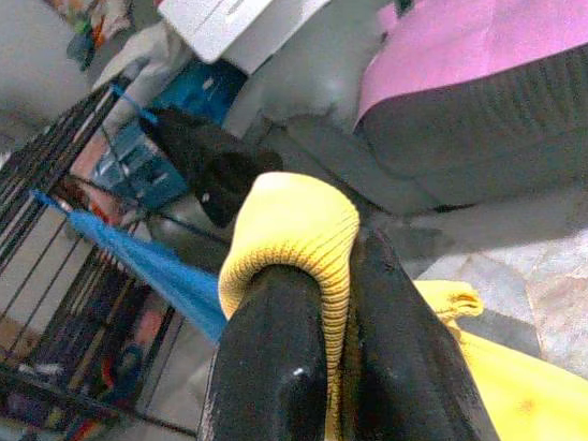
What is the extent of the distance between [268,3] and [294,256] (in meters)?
1.067

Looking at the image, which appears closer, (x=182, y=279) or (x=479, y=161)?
(x=182, y=279)

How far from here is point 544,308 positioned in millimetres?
854

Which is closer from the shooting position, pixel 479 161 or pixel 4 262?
pixel 4 262

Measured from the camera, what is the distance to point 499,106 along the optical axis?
2.447 ft

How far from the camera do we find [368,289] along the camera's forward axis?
7.1cm

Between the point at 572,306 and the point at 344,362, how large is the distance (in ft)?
3.031

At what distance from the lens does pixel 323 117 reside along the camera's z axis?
0.901 m

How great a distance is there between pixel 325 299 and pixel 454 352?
0.021m

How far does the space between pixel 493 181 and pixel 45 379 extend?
3.679ft

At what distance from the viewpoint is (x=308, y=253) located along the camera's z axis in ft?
0.236

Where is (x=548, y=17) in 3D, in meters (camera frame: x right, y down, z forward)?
(0.408, -0.325, 0.695)

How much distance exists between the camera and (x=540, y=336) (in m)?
0.835

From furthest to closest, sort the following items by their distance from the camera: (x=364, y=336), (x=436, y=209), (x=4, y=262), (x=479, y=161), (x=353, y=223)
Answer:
(x=436, y=209), (x=479, y=161), (x=4, y=262), (x=353, y=223), (x=364, y=336)

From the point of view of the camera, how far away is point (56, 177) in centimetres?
67.8

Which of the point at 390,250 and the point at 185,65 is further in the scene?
the point at 185,65

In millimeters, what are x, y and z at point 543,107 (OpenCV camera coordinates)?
(417, -189, 727)

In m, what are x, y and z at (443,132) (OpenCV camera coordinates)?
(0.282, -0.167, 0.824)

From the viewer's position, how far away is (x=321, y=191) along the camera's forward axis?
8.8 cm

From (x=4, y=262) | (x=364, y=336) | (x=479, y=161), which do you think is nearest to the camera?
(x=364, y=336)

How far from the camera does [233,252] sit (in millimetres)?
79

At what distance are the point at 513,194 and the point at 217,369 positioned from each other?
1.032 m

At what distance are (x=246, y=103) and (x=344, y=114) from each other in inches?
11.14
